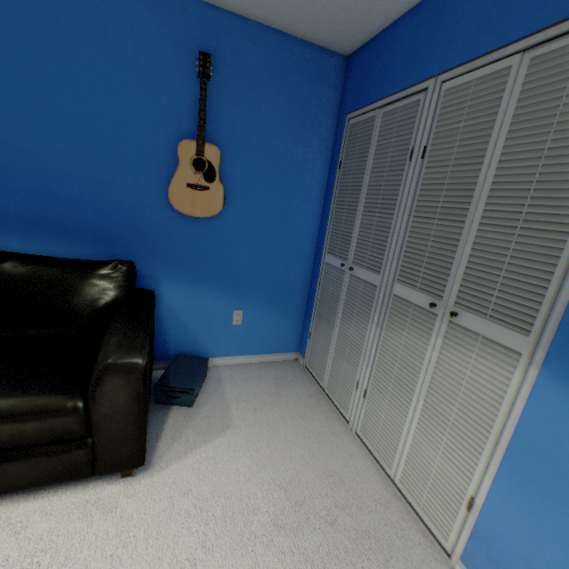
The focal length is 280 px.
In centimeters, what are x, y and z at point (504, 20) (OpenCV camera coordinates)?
(84, -102, 109)

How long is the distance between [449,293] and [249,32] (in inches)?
78.9

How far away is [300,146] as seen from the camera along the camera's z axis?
2.16 m

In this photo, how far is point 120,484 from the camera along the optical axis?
4.53 feet

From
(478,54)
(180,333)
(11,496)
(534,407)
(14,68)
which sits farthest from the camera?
(180,333)

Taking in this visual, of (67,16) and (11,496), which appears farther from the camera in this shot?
(67,16)

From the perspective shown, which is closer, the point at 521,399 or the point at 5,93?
the point at 521,399

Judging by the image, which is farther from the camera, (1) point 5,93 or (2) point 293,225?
(2) point 293,225

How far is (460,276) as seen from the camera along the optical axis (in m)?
1.24

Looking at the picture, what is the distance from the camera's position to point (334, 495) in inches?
58.1

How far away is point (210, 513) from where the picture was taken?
131cm

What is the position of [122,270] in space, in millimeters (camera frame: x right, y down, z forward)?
(-980, -83, 1718)

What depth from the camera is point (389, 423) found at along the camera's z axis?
1.60 metres

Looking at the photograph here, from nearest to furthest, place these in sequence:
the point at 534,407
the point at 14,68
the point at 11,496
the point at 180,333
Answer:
the point at 534,407 → the point at 11,496 → the point at 14,68 → the point at 180,333

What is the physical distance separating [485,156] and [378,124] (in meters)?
0.81

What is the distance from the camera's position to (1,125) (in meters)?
1.56

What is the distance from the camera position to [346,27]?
1.75 metres

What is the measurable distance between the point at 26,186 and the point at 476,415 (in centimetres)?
260

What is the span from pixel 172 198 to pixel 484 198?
1.72 m

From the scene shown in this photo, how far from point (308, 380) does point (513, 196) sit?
191 centimetres

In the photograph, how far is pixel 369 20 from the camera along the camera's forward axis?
1670mm

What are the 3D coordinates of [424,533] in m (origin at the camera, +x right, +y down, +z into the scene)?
(0.67, 1.19, 1.35)

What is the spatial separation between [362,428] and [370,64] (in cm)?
235
